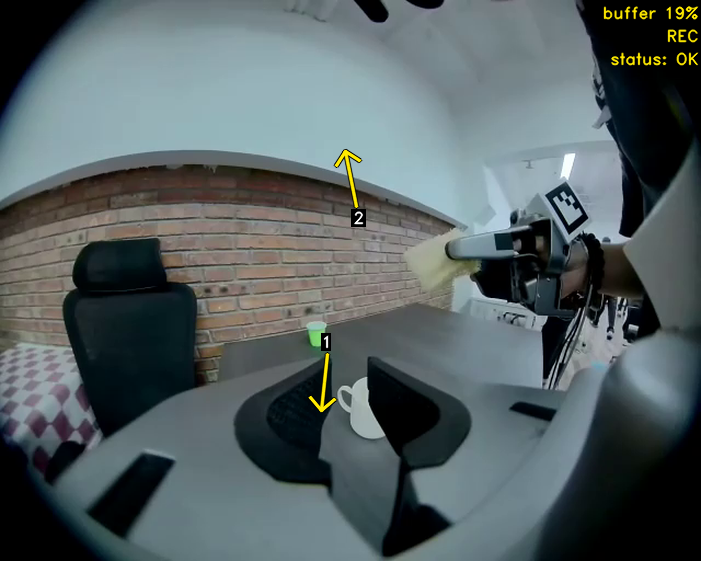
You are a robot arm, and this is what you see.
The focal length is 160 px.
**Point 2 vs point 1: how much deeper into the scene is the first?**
58.0 centimetres

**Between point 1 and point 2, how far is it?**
86.1 centimetres

